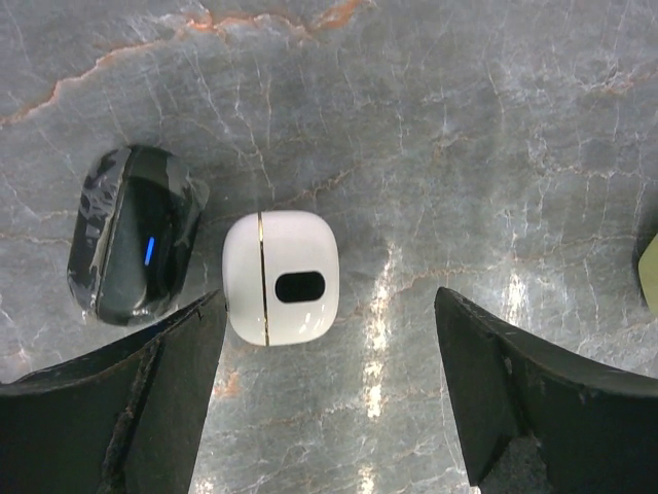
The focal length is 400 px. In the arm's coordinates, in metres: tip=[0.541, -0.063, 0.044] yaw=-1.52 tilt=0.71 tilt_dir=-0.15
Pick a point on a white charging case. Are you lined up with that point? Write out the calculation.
White charging case: at (280, 259)
Going straight down, the gripper lands at: (328, 294)
Error right in the picture ≈ -0.017 m
Error up in the picture ≈ 0.015 m
Picture right, in the arm's axes = (cos(yaw), sin(yaw)) = (cos(-1.52), sin(-1.52)) = (0.051, -0.999)
Picture up, in the arm's axes = (-sin(yaw), cos(yaw)) = (0.999, 0.051)
Move = error right × picture right + error up × picture up = -0.017 × (0.051, -0.999) + 0.015 × (0.999, 0.051) = (0.014, 0.018) m
Target = tip + move = (0.541, -0.063) + (0.014, 0.018) = (0.555, -0.045) m
Length of the move = √(0.014² + 0.018²) = 0.023 m
Lined up (within 0.02 m)? 0.023 ≥ 0.02, so no
